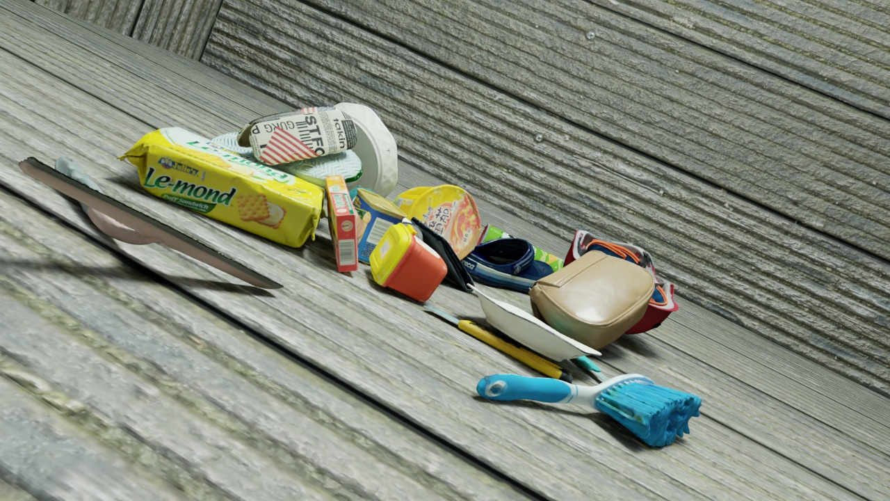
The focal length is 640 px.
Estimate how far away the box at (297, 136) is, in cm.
91.3
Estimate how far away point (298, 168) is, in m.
0.92
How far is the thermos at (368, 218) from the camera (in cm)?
105.1
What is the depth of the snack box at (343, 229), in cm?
83.8
